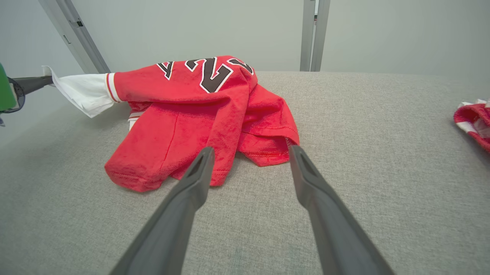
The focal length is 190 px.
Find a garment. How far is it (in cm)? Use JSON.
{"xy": [201, 104], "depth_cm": 25.3}
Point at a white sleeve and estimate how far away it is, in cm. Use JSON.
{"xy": [84, 89], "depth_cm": 29.7}
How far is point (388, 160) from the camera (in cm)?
20.9
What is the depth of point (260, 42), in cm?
68.8
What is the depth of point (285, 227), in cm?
17.6
